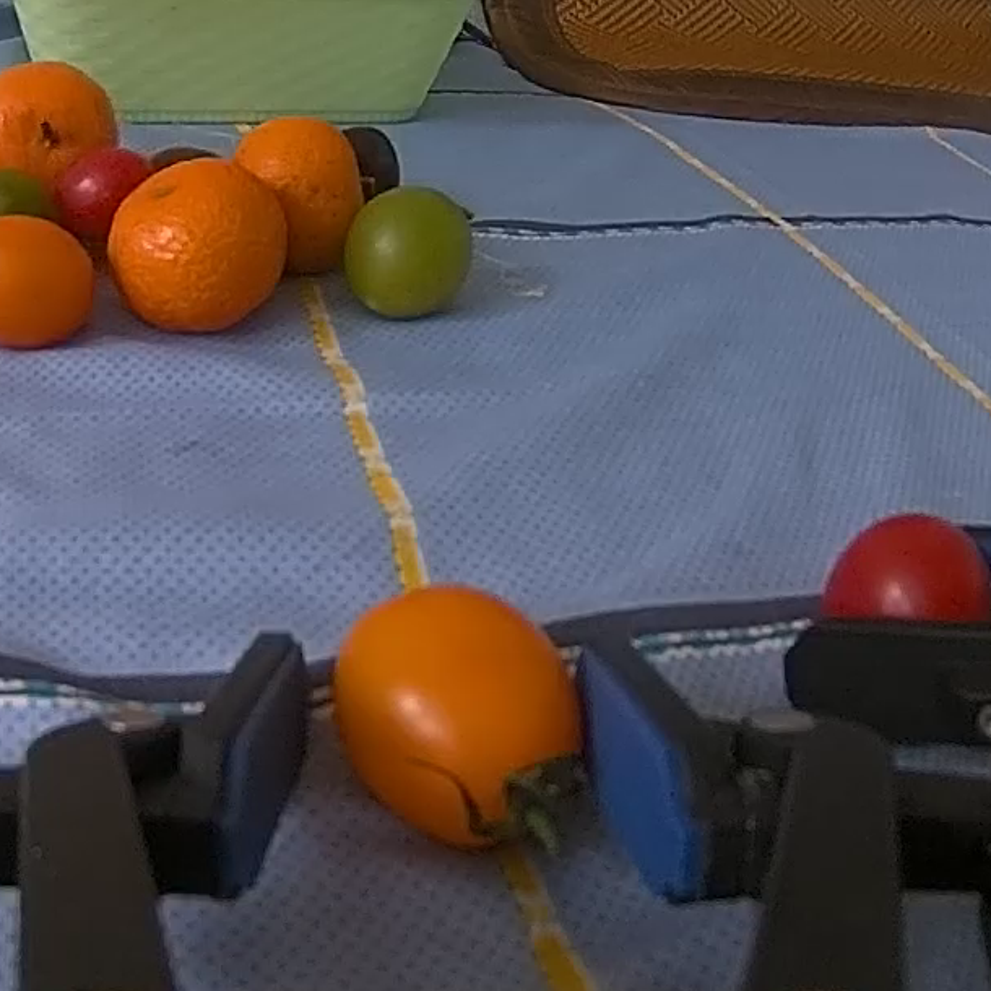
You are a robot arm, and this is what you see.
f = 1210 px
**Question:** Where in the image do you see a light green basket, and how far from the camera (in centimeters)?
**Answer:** 246,31, 37.3 centimetres

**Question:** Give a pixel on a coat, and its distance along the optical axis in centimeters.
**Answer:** I'd need a view that shows the coat, and this one doesn't.

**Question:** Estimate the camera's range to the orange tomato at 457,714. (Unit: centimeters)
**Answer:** That's 13.4 centimetres.

